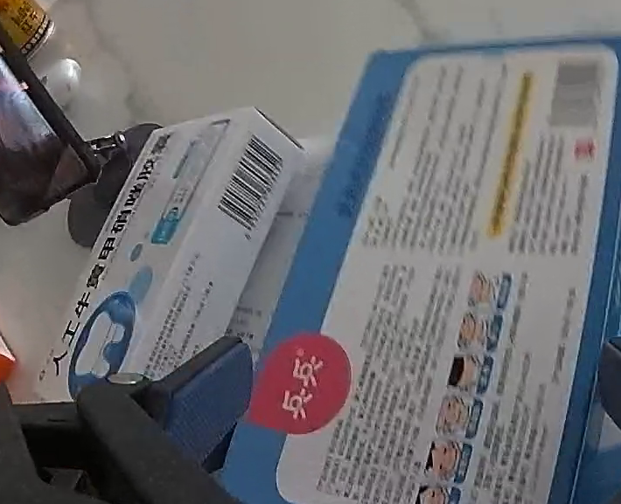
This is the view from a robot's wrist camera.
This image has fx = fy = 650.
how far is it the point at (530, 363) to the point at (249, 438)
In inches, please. The Euclidean distance from the point at (530, 363) to the point at (249, 438) measures 3.6 inches.
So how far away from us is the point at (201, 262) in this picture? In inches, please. The depth of the point at (201, 262) is 9.4 inches.
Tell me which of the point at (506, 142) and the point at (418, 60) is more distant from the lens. Of the point at (506, 142) and the point at (418, 60), the one with the larger depth is the point at (418, 60).
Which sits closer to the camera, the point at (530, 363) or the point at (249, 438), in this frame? Between the point at (530, 363) and the point at (249, 438), the lens is nearest to the point at (530, 363).
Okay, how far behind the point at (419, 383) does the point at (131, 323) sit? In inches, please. Relative to the point at (419, 383), the point at (131, 323) is further back by 1.8 inches.
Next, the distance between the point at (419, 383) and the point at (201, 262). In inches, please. Straight-line distance, the point at (419, 383) to the point at (201, 262): 3.8 inches.
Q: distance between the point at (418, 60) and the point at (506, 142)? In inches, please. The vector from the point at (418, 60) to the point at (506, 142) has a length of 2.3 inches.
